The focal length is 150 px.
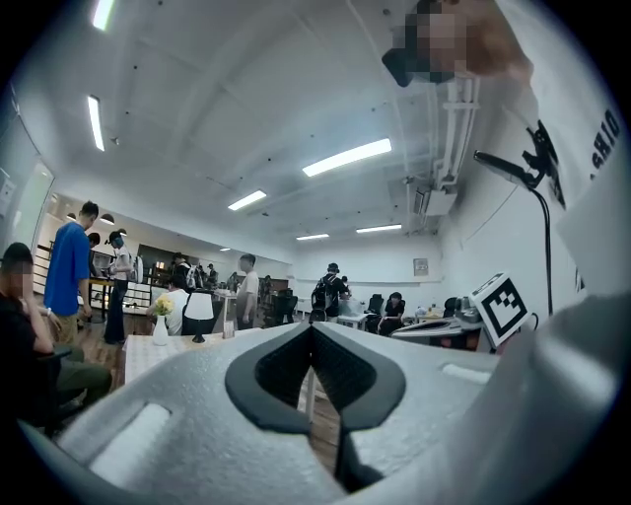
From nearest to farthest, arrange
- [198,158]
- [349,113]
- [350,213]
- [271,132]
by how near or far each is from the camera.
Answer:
[349,113] → [271,132] → [198,158] → [350,213]

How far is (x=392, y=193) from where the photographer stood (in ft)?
10.598

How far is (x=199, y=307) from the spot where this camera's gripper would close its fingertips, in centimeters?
121.5

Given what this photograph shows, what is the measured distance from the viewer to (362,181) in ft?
9.994

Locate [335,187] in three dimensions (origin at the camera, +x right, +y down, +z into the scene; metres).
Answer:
(0.542, -1.488, 3.366)

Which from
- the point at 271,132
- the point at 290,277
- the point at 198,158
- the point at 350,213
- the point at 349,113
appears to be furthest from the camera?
the point at 290,277

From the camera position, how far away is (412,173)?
2532 millimetres

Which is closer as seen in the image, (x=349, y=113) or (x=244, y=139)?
(x=349, y=113)

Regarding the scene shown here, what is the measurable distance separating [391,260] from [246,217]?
17.155ft

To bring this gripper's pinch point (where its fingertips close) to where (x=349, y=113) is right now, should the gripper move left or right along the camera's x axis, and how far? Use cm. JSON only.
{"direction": "right", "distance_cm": 55.0}

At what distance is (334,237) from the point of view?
5746 mm

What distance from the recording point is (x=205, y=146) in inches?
89.95

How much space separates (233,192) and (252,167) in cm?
125.3

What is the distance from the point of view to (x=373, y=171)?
106.31 inches

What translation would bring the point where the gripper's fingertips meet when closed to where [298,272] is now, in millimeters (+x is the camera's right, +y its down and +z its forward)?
(-646, 921, 6273)

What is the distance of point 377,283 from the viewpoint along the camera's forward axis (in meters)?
4.872

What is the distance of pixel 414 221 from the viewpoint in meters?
3.977

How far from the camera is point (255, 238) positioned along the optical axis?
5158 mm

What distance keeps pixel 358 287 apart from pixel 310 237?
2498mm

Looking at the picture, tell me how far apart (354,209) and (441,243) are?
9.899ft

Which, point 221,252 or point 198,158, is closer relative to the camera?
point 198,158

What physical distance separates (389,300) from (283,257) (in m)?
4.438

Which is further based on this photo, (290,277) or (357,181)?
(290,277)

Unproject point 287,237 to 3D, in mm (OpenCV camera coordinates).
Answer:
(-1130, -581, 6502)

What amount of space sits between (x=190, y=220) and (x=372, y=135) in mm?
4610

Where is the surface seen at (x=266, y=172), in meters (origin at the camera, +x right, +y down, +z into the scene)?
(-1.057, -1.793, 3.101)

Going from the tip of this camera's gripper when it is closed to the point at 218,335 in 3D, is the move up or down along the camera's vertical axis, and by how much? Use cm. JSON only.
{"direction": "down", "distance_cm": 70.0}
